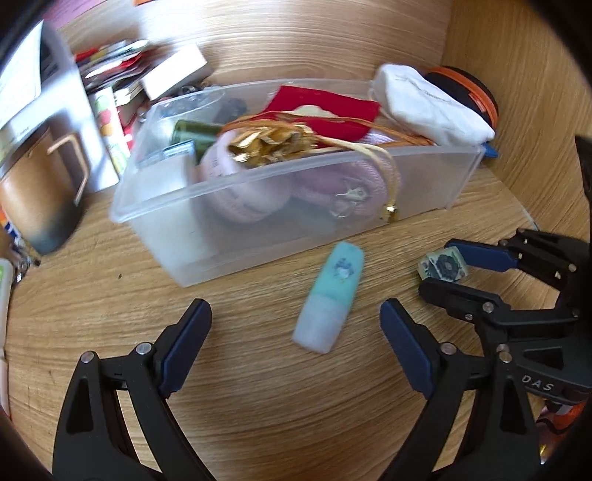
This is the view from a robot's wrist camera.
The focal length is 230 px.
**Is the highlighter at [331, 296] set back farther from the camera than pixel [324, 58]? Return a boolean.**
False

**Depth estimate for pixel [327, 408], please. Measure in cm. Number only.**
9.2

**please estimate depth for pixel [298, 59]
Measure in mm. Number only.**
255

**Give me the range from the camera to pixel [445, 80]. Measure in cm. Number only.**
24.1

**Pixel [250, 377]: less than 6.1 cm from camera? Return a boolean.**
False

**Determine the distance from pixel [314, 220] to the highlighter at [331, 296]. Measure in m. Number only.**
0.043

